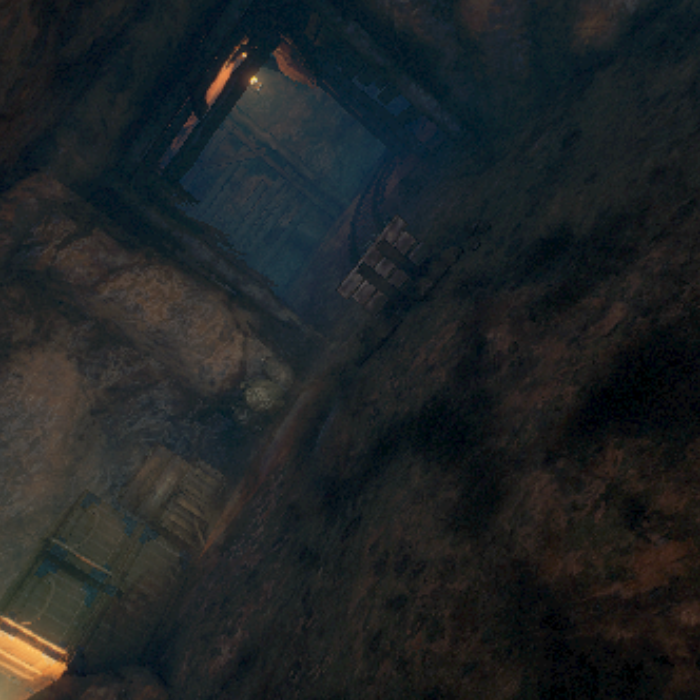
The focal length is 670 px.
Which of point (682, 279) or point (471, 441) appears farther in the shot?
point (471, 441)

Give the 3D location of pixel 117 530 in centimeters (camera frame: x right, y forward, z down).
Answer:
(-317, 869, 245)

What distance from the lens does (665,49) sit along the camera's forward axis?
7.19 m

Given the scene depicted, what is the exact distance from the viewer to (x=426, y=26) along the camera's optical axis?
423 inches

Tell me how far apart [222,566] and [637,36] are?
299 inches

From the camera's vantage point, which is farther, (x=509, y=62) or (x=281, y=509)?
(x=509, y=62)

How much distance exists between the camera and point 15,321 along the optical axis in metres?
10.1

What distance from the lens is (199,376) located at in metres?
11.0

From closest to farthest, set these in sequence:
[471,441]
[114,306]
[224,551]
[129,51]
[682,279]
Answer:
[682,279] → [471,441] → [224,551] → [129,51] → [114,306]

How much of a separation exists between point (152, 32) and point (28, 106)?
9.57 feet

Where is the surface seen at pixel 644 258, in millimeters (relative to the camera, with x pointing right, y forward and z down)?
(1967, 4848, -594)

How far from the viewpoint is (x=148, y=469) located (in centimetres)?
973

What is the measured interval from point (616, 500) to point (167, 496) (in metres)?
7.61

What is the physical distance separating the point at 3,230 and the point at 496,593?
29.4ft

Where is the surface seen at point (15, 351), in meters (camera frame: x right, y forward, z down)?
(-5.37, 10.39, 0.04)

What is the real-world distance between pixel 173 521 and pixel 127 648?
75.1 inches

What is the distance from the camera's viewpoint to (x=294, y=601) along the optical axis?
224 inches

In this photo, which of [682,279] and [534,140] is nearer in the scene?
[682,279]

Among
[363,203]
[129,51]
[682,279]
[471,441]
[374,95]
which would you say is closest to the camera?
[682,279]

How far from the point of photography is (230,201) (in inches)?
774

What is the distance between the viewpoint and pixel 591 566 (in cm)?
338

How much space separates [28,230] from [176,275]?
2271mm

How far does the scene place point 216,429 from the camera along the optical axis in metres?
12.0
